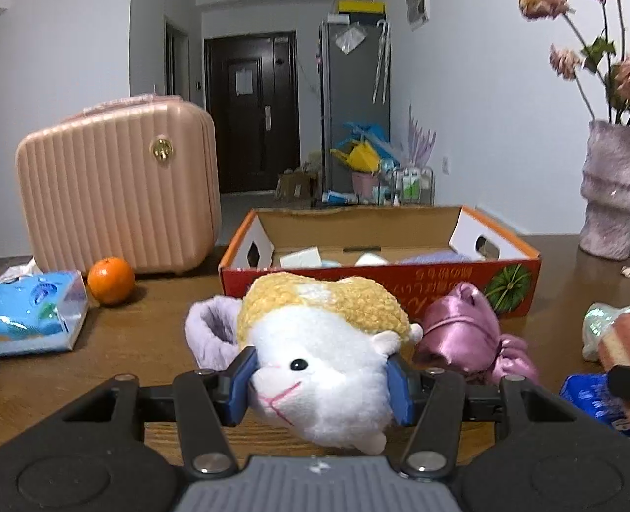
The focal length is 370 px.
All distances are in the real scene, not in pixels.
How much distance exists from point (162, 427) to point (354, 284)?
17.8 cm

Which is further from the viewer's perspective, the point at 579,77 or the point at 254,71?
the point at 254,71

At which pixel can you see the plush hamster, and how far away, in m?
(323, 355), 0.132 m

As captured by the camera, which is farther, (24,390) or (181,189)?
(181,189)

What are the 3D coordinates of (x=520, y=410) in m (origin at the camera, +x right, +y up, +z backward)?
(0.050, -0.037, -0.074)

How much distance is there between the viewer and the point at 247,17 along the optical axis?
3.949 metres

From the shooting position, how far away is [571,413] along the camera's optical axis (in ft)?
0.222

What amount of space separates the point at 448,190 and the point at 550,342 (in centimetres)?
164.8

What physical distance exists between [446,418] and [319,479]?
37mm

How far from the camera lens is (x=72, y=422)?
62mm

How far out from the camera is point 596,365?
0.871ft

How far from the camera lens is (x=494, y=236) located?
1.452 feet

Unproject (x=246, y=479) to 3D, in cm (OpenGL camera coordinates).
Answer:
(-1.2, -3.8, -5.4)

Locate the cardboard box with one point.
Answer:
[421, 276]

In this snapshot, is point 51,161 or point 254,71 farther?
point 254,71

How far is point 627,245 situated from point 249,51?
471.8 centimetres

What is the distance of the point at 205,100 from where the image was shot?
4324 mm

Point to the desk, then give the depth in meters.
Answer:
(127, 330), 0.363 meters

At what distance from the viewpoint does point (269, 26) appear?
402.6cm

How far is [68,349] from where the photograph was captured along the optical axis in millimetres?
315
